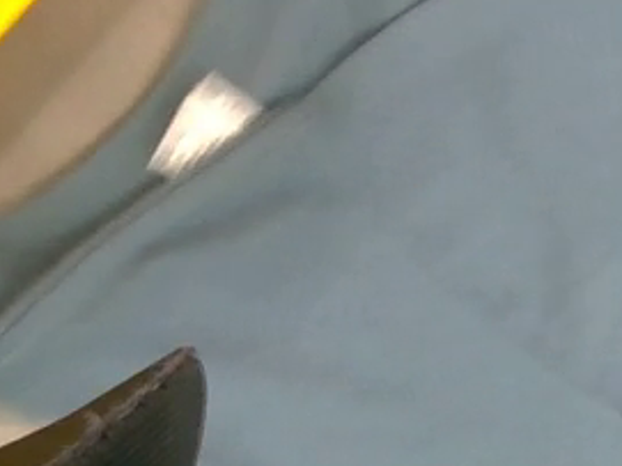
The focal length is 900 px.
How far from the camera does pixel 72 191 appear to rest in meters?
0.285

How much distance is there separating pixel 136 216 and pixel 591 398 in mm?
184

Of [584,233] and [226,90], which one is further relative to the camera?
[584,233]

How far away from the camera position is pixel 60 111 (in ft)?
0.925

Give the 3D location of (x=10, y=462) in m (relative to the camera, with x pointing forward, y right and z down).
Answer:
(0.103, -0.032, 0.025)

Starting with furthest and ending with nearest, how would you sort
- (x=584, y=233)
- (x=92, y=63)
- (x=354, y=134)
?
(x=584, y=233)
(x=354, y=134)
(x=92, y=63)

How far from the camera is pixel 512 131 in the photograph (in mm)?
319

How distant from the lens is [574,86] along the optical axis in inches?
12.72

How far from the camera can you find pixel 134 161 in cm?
28.8

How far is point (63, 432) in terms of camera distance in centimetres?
11.3

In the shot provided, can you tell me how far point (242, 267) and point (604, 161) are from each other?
0.141 meters

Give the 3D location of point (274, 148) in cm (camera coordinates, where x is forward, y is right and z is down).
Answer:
(29.9, -1.1, -2.7)

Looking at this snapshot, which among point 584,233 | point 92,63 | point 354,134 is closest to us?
point 92,63

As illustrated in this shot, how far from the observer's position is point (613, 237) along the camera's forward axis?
1.099ft

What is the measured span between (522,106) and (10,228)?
0.565 feet

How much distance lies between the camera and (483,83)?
1.029ft

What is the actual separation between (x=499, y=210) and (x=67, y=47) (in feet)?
0.494

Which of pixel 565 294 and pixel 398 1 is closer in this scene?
pixel 398 1

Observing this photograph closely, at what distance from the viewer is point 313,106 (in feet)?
0.984

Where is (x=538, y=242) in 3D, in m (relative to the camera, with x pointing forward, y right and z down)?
(0.327, 0.084, 0.003)

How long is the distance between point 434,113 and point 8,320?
5.91 inches

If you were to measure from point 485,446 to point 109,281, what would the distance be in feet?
0.487

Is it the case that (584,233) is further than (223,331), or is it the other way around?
(584,233)
